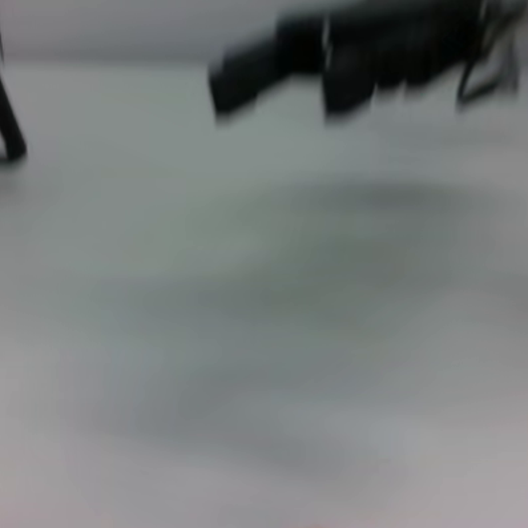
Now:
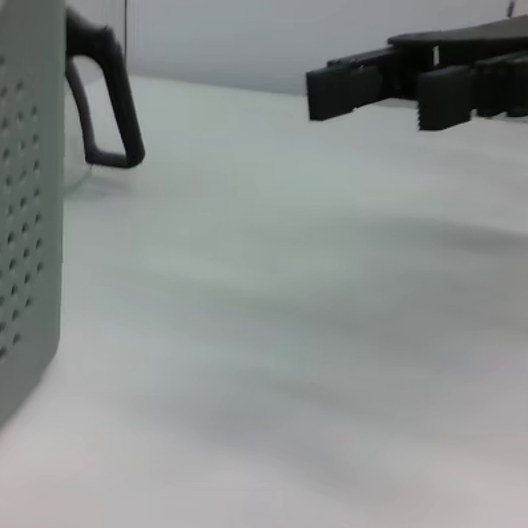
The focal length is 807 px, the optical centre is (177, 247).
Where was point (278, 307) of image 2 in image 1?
[179, 288]
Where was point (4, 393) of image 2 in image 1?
out of view
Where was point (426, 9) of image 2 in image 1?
out of view
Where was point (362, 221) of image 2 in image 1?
[251, 187]
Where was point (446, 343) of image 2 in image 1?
[343, 300]
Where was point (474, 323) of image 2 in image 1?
[367, 276]
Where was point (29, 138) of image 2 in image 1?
out of view
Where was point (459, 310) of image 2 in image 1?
[352, 264]
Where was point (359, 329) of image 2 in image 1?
[260, 298]
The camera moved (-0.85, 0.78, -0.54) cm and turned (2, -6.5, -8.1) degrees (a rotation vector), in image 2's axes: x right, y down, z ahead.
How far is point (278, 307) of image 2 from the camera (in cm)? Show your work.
Same point in image 1: (179, 288)
Lens distortion: small
Corrected for the turn = (179, 288) rotated by (-2, 6.5, 8.1) degrees = (263, 323)
Disparity in y = 323 - 307 = 16 px
Pixels from centre = 323 - 247 = 76 px
Depth = (focal length × move down - pixels from centre × move ahead) / disparity = (807 × 0.78 - 76 × (-0.54)) / 16 = (629.46 - (-41.04)) / 16 = 670.5 / 16 = 41.9 cm
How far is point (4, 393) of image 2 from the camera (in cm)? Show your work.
Same point in image 1: out of view, so can't triangulate
Depth ≈ 29.7 cm
